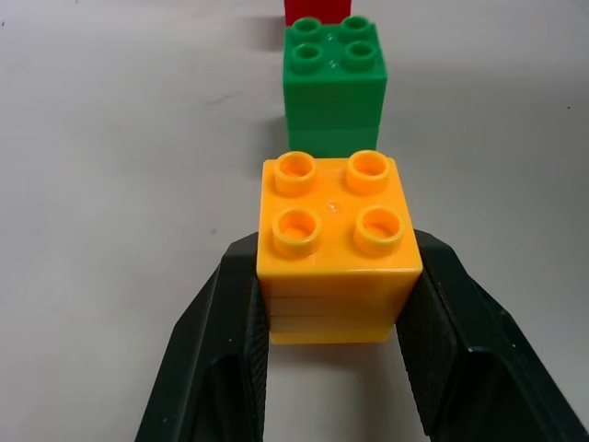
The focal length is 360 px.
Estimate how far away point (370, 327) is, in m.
0.089
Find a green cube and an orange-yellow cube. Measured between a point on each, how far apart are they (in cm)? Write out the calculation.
Green cube: pixel (333, 87), depth ≈ 11.4 cm
Orange-yellow cube: pixel (335, 245), depth ≈ 7.3 cm
Difference across the image ≈ 4.7 cm
Depth difference = 11.4 - 7.3 = 4.1 cm
Total distance = √(difference across the image² + depth difference²) = √(4.7² + 4.1²) = 6.2 cm
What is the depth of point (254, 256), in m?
0.077
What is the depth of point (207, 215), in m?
0.138
